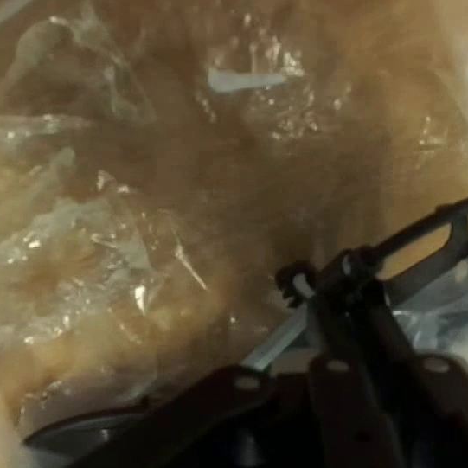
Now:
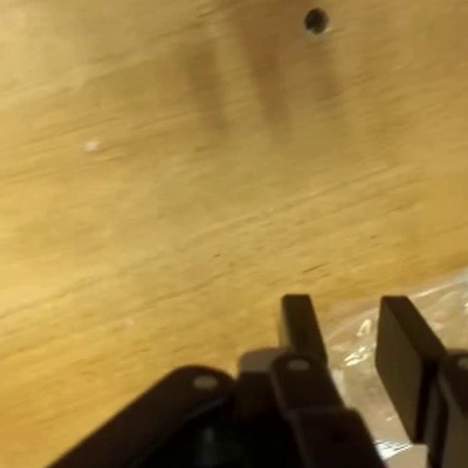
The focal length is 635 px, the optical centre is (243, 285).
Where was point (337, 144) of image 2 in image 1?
out of view
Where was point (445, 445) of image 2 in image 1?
on the gripper
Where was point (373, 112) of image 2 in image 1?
out of view
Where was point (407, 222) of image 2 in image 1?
out of view
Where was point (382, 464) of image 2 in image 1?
on the gripper
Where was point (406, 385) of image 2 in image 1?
on the gripper
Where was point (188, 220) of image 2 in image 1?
out of view
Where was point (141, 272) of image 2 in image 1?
out of view
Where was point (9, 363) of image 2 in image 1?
out of view
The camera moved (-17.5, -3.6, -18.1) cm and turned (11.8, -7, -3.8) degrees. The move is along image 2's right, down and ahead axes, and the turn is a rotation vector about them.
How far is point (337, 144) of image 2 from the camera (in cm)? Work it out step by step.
Match in image 1: out of view, so can't triangulate
Depth ≈ 28.1 cm
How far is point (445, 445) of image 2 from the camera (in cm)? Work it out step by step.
Match in image 1: it moves with the camera, so can't triangulate
Depth ≈ 12.7 cm
